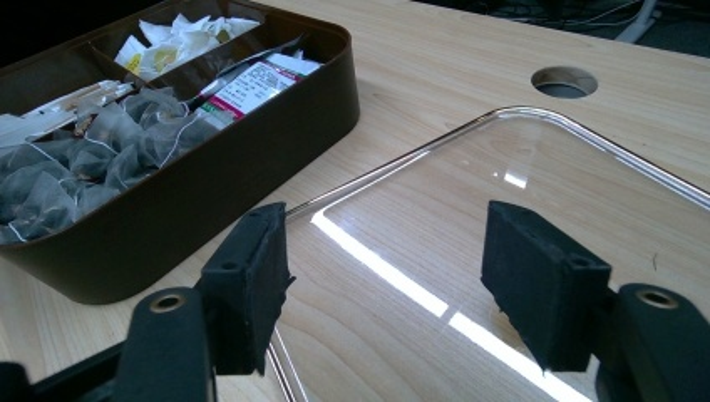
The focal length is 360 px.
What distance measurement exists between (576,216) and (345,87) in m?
0.17

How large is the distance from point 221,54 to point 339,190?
17.0 centimetres

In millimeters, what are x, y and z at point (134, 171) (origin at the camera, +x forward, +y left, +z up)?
(223, 135, 19)

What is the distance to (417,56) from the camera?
358 mm

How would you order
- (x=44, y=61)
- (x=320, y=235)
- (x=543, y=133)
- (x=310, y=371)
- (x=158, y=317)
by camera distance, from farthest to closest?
1. (x=44, y=61)
2. (x=543, y=133)
3. (x=320, y=235)
4. (x=310, y=371)
5. (x=158, y=317)

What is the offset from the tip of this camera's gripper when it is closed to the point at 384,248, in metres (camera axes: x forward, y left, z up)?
(0.104, -0.009, -0.019)

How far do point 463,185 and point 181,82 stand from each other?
0.775 feet

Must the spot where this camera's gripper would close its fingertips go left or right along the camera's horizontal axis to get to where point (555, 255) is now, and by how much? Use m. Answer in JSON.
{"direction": "right", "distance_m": 0.033}

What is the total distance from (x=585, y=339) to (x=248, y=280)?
68 mm

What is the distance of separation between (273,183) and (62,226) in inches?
4.72

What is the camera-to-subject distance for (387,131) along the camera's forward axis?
0.29 metres

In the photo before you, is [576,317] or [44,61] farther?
[44,61]

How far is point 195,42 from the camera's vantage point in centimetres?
32.2

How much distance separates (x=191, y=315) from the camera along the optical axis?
60 millimetres

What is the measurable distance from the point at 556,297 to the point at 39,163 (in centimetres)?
28.2

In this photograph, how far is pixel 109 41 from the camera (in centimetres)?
35.1

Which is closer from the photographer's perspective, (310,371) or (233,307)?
(233,307)

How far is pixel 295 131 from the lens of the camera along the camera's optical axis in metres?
0.25

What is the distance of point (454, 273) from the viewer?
19.9cm

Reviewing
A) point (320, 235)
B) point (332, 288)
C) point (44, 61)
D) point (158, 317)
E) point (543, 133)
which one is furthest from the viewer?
point (44, 61)

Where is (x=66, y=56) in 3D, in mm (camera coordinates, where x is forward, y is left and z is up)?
(332, 265, 135)

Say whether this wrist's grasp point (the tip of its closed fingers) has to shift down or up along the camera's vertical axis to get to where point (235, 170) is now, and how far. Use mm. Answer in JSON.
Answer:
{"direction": "up", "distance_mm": 28}

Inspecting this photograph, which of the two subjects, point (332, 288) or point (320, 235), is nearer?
point (332, 288)

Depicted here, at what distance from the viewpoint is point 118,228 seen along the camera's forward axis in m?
0.19

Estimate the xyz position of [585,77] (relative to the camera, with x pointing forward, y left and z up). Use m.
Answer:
(0.302, -0.194, 0.104)

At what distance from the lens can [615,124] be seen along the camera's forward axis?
0.26m

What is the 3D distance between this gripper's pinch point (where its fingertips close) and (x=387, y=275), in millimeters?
98
